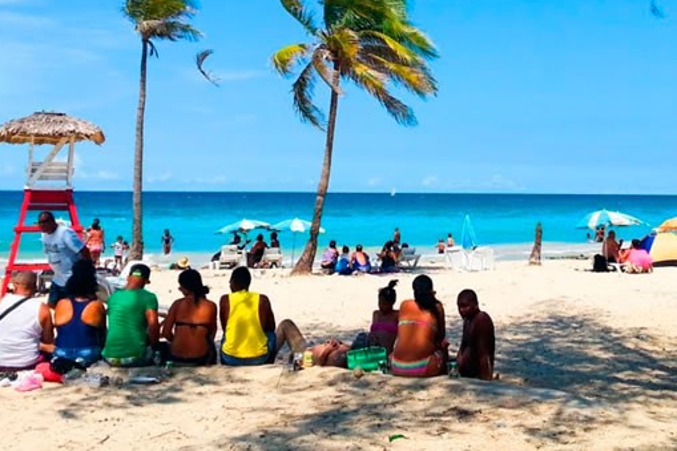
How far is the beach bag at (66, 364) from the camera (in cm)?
579.7
